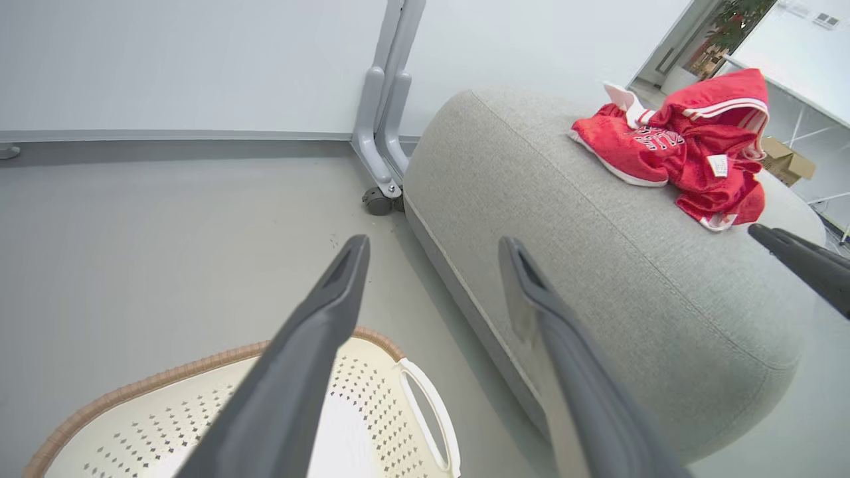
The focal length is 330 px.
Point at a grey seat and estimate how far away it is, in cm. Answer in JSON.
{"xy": [692, 306], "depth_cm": 29.9}
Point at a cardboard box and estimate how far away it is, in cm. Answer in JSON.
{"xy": [786, 164], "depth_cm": 219.8}
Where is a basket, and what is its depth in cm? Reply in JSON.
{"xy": [131, 435], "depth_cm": 26.4}
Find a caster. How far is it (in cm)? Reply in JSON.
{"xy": [379, 203], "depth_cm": 68.9}
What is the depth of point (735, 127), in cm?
35.3
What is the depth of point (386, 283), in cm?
59.5
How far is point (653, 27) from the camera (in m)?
0.989
